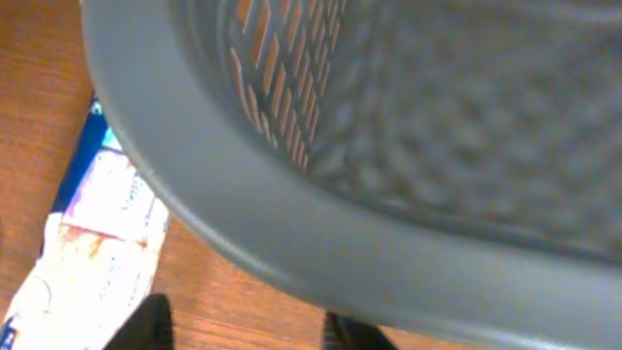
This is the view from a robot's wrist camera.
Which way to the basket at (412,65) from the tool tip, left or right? Should be right.
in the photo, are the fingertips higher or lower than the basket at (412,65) In the photo, the fingertips appear lower than the basket at (412,65).
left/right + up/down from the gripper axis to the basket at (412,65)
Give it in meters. Go 0.111 m to the right and 0.029 m down.
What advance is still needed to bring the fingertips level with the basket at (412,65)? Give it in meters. Approx. 0.280 m.
